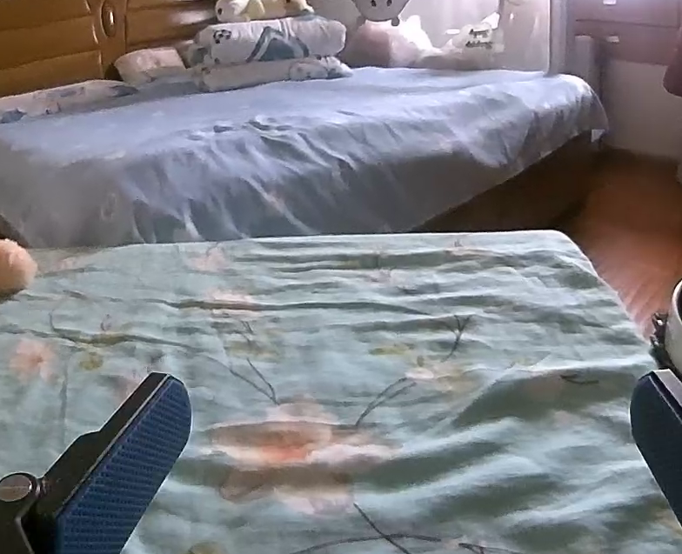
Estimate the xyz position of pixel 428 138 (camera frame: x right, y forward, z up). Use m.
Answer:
(0.171, 1.034, 0.274)

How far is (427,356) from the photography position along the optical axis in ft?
1.271

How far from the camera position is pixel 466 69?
2.098 metres

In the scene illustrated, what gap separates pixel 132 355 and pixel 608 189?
88.55 inches

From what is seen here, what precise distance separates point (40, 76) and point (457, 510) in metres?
2.611

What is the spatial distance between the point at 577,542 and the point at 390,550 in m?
0.091

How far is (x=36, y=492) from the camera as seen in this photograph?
0.074 meters

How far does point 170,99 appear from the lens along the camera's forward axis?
5.828ft

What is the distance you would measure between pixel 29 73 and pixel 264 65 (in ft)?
4.001

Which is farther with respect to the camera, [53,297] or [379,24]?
[379,24]

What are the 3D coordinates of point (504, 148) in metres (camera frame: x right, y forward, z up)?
(0.401, 1.252, 0.315)

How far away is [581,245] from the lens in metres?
1.664

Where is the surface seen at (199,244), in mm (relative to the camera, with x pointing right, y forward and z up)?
(-164, 606, 35)

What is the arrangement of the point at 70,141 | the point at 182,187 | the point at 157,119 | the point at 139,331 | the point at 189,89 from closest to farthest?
the point at 139,331, the point at 182,187, the point at 70,141, the point at 157,119, the point at 189,89

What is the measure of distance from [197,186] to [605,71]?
2.463m

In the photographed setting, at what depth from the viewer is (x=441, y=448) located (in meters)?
0.300

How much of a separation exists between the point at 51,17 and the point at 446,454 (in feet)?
8.779

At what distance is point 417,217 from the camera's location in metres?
1.031

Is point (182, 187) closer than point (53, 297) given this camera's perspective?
No

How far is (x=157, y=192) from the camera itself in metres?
0.679

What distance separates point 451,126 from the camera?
1114 mm

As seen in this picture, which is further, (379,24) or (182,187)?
(379,24)

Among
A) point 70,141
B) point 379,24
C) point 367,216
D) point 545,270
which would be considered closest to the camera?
point 545,270
